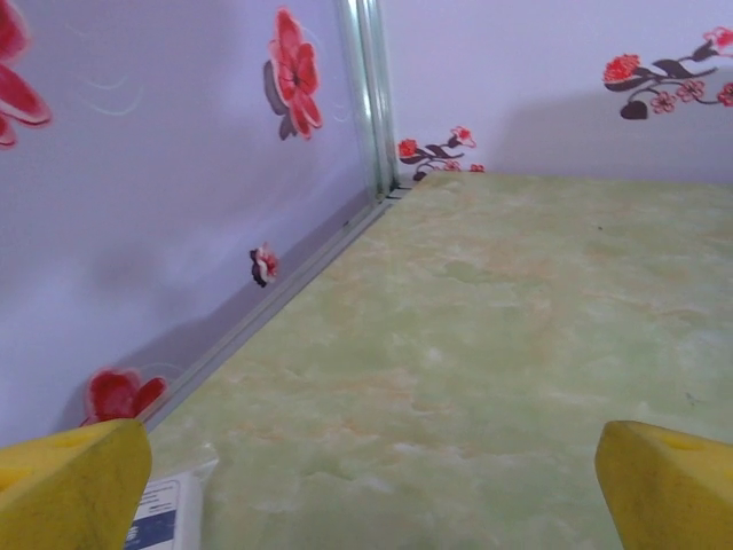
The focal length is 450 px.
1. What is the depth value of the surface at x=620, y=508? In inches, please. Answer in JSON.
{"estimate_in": 3.4}
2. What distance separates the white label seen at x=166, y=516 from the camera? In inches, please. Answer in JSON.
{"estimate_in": 7.7}
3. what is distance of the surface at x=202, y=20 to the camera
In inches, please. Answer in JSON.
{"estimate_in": 13.6}
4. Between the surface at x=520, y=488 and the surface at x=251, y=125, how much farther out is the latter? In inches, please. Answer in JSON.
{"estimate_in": 7.9}
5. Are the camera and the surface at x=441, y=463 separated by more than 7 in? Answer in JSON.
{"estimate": true}
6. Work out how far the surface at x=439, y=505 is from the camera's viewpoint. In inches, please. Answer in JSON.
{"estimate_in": 8.0}
